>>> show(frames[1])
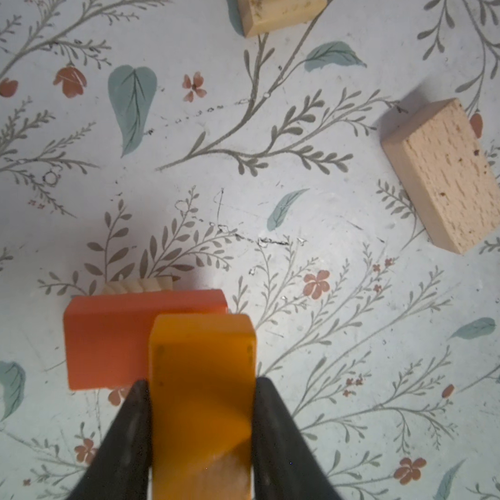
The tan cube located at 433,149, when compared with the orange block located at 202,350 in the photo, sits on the right.
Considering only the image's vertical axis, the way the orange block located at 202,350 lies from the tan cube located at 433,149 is down.
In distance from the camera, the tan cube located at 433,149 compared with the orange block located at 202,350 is farther.
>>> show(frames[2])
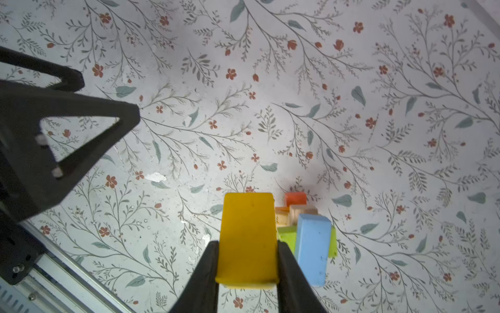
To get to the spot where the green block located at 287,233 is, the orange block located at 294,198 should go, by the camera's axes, 1 inch left, 1 inch down and 3 inches back.
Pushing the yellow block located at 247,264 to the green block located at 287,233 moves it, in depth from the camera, farther
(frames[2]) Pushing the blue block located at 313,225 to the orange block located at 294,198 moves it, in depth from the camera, farther
